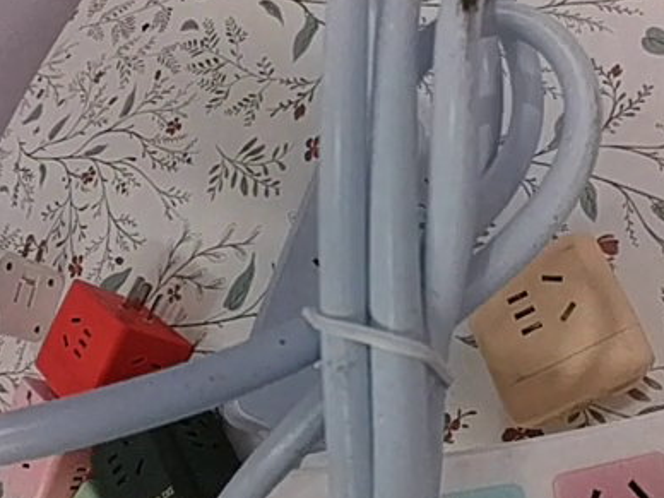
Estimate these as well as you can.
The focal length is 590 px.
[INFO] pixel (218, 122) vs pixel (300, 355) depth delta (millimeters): 294
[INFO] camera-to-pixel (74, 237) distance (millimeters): 422
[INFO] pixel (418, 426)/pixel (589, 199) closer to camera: pixel (418, 426)
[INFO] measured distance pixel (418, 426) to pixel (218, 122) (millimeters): 345
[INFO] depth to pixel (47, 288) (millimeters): 395
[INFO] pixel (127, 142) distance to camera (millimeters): 427
